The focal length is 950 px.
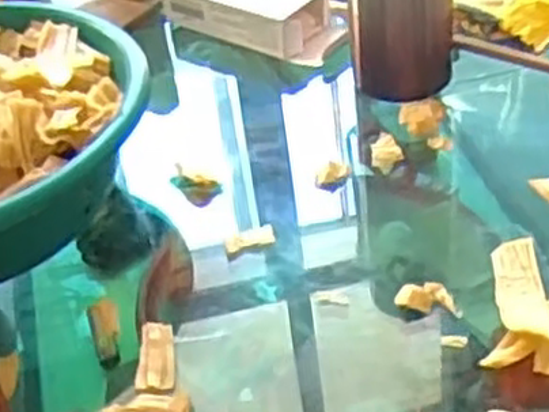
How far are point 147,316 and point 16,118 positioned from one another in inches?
16.84

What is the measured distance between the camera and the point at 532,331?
0.477m

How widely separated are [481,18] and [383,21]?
8.8 cm

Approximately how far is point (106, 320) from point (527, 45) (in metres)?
0.540

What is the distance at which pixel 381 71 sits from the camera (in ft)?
2.283

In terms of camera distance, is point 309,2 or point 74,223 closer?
point 74,223

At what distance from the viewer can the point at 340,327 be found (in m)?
0.879

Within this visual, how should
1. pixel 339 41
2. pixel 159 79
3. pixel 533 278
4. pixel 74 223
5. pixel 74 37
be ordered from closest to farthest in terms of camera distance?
pixel 533 278 < pixel 74 223 < pixel 74 37 < pixel 339 41 < pixel 159 79

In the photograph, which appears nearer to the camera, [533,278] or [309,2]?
[533,278]

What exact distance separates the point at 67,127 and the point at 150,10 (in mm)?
295

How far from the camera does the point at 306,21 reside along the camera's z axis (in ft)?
2.496

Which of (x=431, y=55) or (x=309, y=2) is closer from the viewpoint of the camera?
(x=431, y=55)

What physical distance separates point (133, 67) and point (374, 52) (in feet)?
0.592

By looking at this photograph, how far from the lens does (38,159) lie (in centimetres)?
55.3

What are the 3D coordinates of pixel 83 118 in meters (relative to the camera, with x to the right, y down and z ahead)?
(-0.111, -0.050, 0.563)

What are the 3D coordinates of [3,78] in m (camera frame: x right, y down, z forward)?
(-0.168, -0.079, 0.607)

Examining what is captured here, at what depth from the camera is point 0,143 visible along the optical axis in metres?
0.544

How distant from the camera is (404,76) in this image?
0.695m

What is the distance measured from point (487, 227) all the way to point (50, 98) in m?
0.530

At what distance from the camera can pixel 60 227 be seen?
57.4 cm

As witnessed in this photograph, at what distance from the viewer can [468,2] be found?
2.394 ft

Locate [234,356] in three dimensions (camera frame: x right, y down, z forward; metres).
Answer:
(-0.036, 0.137, 0.864)

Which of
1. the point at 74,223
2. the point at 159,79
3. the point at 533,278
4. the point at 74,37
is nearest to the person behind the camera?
the point at 533,278
